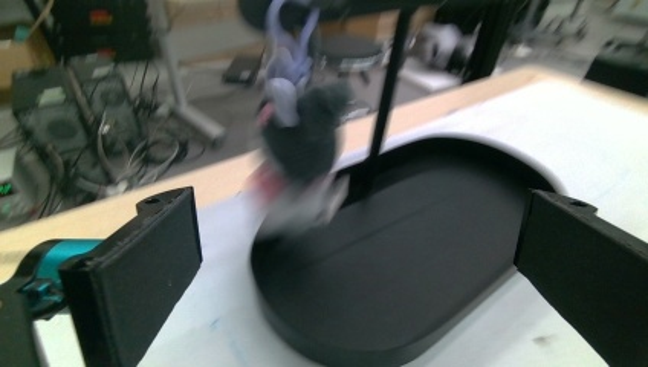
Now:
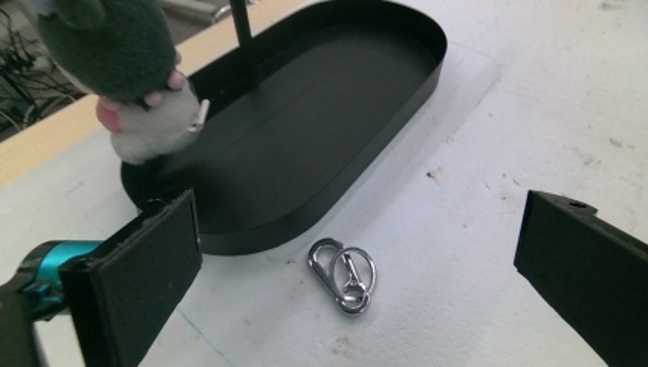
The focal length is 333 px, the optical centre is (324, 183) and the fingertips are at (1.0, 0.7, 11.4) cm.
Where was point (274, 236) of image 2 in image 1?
[375, 362]
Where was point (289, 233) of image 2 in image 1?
[388, 362]
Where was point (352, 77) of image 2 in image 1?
[461, 209]
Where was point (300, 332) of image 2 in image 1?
out of view
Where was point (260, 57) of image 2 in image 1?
[380, 170]
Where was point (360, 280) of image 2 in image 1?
out of view
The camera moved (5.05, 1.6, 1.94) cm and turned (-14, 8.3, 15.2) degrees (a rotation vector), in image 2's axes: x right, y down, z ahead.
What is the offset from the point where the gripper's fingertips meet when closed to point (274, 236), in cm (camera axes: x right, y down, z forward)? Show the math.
Same point in image 1: (375, 362)
Lens distortion: small
Without the rotation = (375, 362) rotated by (14, -8.3, -15.2) degrees = (355, 255)
Shift in x = 355 - 274 = 81 px
Pixels from centre = 355 - 324 = 31 px
Depth = (focal length * move right - pixels from centre * move ahead) / shift = (333 * 5.05 - 31 * 1.94) / 81 = (1681.65 - 60.14) / 81 = 1621.51 / 81 = 20.0 cm
Right of the camera = (x - centre x) * depth / focal length = (274 - 324) * 20.0 / 333 = -3.0 cm
Down from the camera = (y - centre y) * depth / focal length = (236 - 183) * 20.0 / 333 = 3.2 cm
From the fingertips = (right, down, depth) - fingertips = (-3.0, 3.2, 20.0) - (1.0, 0.7, 11.4) = (-4.0, 2.5, 8.6) cm
Would the fingertips close on that exact spot? no
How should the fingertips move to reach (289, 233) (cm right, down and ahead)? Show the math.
Same point in image 1: (388, 362)
Lens distortion: small
Without the rotation = (388, 362) rotated by (14, -8.3, -15.2) degrees = (366, 252)
Shift in x = 366 - 289 = 77 px
Pixels from centre = 366 - 324 = 42 px
Depth = (focal length * move right - pixels from centre * move ahead) / shift = (333 * 5.05 - 42 * 1.94) / 77 = (1681.65 - 81.48) / 77 = 1600.17 / 77 = 20.8 cm
Right of the camera = (x - centre x) * depth / focal length = (289 - 324) * 20.8 / 333 = -2.2 cm
Down from the camera = (y - centre y) * depth / focal length = (233 - 183) * 20.8 / 333 = 3.1 cm
From the fingertips = (right, down, depth) - fingertips = (-2.2, 3.1, 20.8) - (1.0, 0.7, 11.4) = (-3.2, 2.4, 9.4) cm
Would the fingertips close on that exact spot? no
